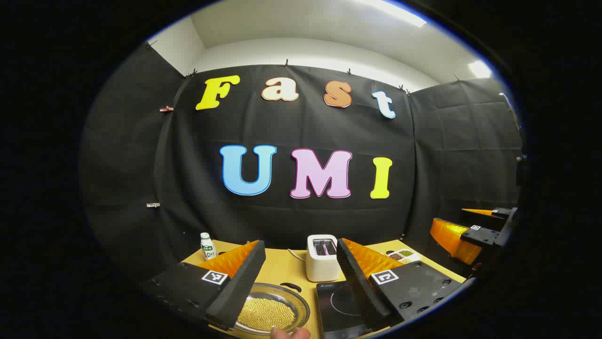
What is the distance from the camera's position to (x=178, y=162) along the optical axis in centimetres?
71.9

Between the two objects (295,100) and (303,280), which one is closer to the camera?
(303,280)

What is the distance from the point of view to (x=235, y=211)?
807mm

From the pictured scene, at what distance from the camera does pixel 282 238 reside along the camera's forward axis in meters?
0.845

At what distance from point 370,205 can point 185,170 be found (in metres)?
1.190

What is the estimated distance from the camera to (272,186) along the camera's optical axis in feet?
2.758

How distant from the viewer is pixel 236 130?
817 millimetres

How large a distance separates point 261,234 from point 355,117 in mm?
1023

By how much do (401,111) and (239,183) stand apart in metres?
1.294

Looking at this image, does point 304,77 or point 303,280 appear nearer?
point 303,280

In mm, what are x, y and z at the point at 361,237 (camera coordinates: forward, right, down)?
(887, 385, 495)

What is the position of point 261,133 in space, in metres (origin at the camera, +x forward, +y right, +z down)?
(0.839, -0.250, -0.263)

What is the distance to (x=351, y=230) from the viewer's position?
34.69 inches

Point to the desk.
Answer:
[282, 268]

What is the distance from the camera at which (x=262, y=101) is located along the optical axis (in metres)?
0.836

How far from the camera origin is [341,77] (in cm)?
88.6

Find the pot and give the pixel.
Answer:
(270, 310)

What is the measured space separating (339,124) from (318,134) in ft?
0.529
